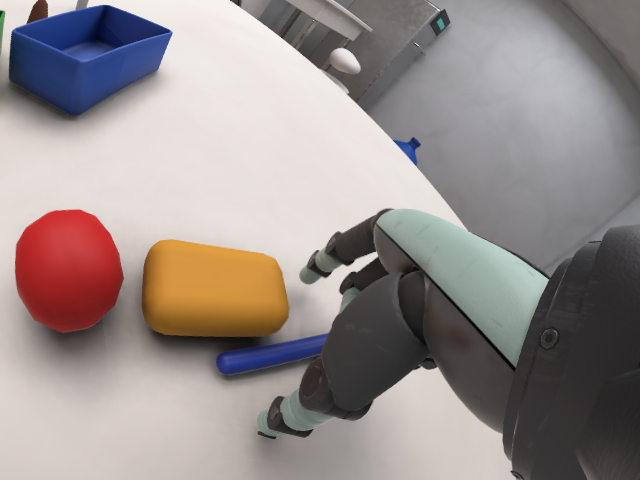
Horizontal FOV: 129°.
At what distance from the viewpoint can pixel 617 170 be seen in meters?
1.559

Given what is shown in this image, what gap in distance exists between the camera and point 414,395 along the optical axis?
8.57 inches

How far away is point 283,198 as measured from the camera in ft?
0.873

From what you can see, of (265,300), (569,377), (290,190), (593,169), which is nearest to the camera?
(569,377)

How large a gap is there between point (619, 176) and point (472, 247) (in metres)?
3.234

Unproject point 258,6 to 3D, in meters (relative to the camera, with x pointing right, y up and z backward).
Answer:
(-0.517, 1.963, -1.782)

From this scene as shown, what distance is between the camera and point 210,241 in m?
0.190

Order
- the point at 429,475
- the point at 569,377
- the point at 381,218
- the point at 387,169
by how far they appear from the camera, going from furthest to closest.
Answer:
the point at 387,169 > the point at 429,475 > the point at 381,218 > the point at 569,377

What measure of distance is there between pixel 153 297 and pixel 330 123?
424mm

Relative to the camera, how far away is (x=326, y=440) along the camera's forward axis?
151 mm

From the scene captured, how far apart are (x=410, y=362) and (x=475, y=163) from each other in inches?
113.48

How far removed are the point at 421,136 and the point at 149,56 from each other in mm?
2829

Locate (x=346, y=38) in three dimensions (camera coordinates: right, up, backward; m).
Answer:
(0.233, 1.774, -2.058)

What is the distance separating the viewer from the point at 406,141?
8.955 feet

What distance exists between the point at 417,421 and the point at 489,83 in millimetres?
2907

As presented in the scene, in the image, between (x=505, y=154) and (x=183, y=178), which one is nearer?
(x=183, y=178)

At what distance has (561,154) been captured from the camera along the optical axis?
74.33 inches

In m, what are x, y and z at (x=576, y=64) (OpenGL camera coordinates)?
(2.370, 1.621, -1.481)

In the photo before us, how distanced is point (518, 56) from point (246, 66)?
2.801 meters

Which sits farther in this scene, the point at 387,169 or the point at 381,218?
the point at 387,169

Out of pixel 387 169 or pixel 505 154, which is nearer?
pixel 387 169

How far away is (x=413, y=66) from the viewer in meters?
2.401

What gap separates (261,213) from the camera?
23.7cm
